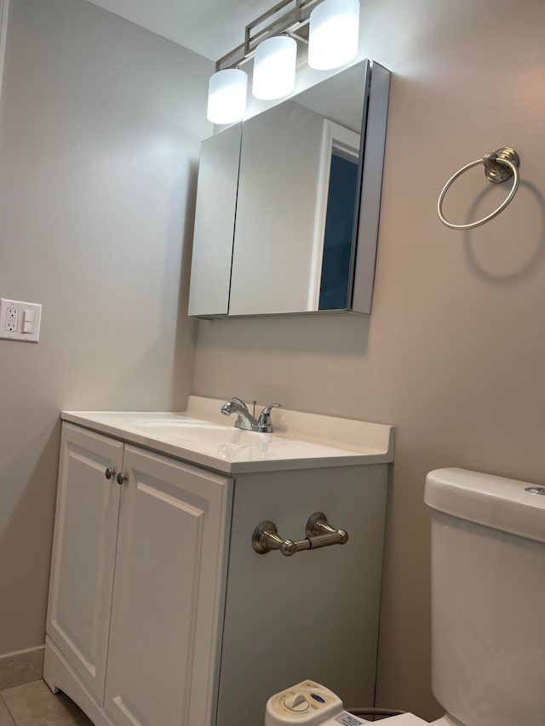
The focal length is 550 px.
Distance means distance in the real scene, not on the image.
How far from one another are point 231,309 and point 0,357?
0.70 metres

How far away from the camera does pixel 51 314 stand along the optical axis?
168 centimetres

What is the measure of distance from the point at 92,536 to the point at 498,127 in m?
1.38

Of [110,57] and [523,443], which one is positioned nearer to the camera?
[523,443]

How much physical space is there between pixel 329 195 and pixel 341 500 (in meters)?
0.79

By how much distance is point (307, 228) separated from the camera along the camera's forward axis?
1531mm

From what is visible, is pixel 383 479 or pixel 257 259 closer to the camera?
pixel 383 479

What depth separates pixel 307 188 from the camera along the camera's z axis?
5.07 ft

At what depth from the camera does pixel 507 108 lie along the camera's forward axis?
1.13 metres

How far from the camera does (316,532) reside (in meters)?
1.13

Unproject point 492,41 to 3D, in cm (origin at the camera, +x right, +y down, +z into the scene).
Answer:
(47, -69, 117)

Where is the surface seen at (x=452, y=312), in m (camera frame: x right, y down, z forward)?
(0.40, -0.11, 1.21)

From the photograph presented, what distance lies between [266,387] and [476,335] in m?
0.70

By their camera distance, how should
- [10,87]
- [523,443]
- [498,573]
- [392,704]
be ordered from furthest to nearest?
[10,87] > [392,704] > [523,443] > [498,573]

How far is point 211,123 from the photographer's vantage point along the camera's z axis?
79.8 inches

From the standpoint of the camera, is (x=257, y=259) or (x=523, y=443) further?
(x=257, y=259)

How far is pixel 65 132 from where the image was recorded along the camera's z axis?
169 cm

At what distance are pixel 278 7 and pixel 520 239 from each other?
106cm

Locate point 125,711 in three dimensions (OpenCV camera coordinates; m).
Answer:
(-0.33, 0.78, 1.23)

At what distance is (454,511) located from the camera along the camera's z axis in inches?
36.3

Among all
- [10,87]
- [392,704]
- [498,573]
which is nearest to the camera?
[498,573]

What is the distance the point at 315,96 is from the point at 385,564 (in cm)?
126

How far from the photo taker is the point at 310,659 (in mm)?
1138
